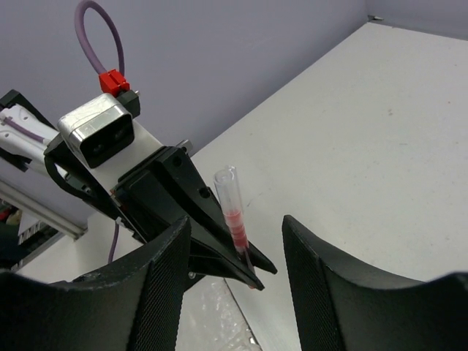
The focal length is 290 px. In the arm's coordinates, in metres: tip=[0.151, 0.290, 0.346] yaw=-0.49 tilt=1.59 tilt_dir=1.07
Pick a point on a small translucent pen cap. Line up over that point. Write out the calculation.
Small translucent pen cap: pixel (227, 180)
Where the gripper would land: (347, 344)
Error right in the picture ≈ 0.000 m
Error up in the picture ≈ 0.013 m
Picture right, in the arm's axes = (cos(yaw), sin(yaw)) = (cos(-0.49), sin(-0.49)) = (0.882, -0.471)
Picture up, in the arm's axes = (-sin(yaw), cos(yaw)) = (0.471, 0.882)
Move = error right × picture right + error up × picture up = 0.000 × (0.882, -0.471) + 0.013 × (0.471, 0.882) = (0.006, 0.011) m
Goal = tip + move = (0.151, 0.290) + (0.006, 0.011) = (0.157, 0.301) m
Distance to move = √(0.006² + 0.011²) = 0.013 m
Lined up to begin with (within 0.02 m)? 0.013 < 0.02, so yes
